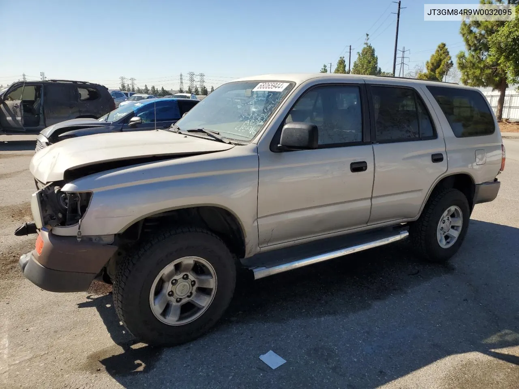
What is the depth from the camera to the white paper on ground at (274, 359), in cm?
290.4
